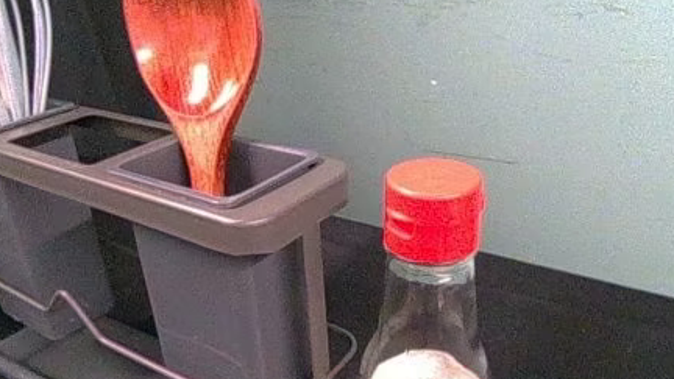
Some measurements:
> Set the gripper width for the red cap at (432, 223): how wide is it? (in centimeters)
2.8 cm
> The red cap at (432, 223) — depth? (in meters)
0.174 m
